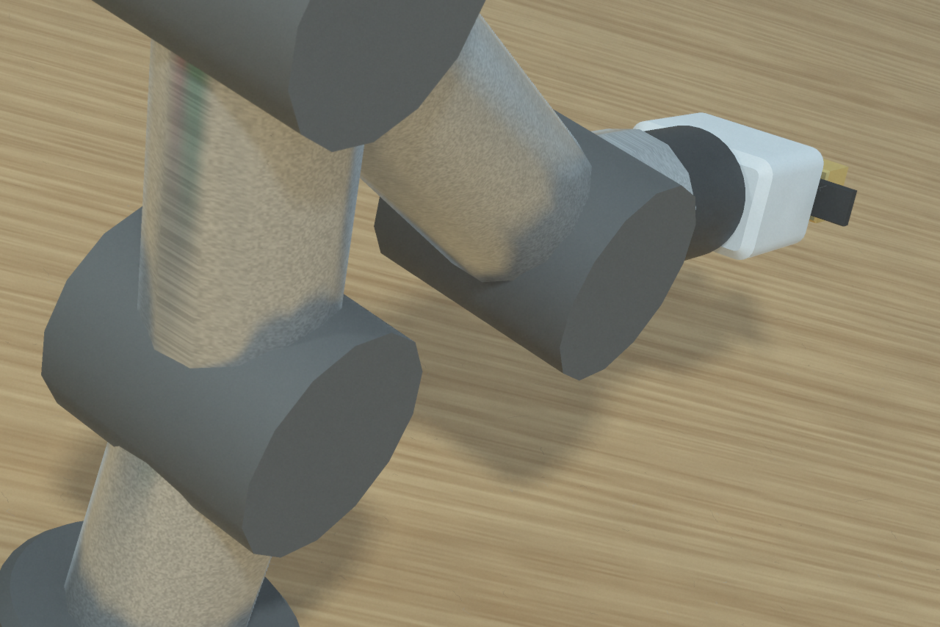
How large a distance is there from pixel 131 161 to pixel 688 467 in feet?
1.048

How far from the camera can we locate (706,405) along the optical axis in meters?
0.998

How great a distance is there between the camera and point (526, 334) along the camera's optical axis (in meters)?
0.700

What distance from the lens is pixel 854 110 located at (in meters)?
1.497

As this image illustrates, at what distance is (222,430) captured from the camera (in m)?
0.574

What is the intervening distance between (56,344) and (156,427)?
0.043 metres

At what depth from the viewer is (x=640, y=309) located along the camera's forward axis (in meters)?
0.731

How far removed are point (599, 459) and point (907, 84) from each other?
2.571 ft

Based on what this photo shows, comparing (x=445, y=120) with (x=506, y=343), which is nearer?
(x=445, y=120)

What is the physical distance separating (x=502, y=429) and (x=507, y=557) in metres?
0.101

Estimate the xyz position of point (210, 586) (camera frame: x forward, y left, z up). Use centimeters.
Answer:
(62.3, 8.0, -8.4)

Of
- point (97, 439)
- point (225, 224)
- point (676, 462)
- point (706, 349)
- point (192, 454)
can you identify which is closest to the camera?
point (225, 224)

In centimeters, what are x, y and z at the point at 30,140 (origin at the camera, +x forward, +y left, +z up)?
(100.3, 21.7, 8.5)

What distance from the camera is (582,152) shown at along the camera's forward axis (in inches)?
27.24

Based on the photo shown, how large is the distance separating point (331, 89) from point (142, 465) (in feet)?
0.532

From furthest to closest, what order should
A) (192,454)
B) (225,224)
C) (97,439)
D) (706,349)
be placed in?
(706,349)
(97,439)
(192,454)
(225,224)

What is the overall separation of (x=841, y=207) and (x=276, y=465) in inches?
14.56

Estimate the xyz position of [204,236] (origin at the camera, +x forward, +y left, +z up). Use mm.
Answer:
(547, 72, 21)

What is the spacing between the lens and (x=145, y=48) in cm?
115.3

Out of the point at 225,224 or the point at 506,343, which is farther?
the point at 506,343

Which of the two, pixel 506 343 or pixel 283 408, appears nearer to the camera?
pixel 283 408

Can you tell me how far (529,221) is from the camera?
2.145ft

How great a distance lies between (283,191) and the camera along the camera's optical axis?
537mm
